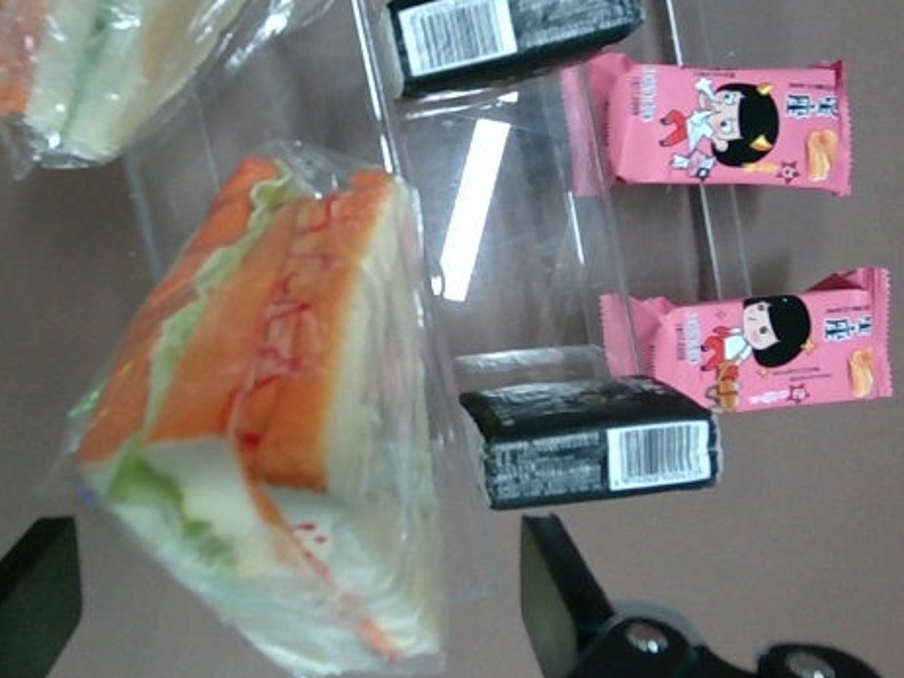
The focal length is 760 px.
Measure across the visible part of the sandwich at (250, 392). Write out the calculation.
Physical span ≈ 12.6 cm
Edges: (234, 172), (269, 653)
Apparent span = √((269 - 234)² + (653 - 172)²) = 482 px
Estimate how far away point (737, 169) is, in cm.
30.5
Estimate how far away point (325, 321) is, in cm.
13.6
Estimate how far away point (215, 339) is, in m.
0.14
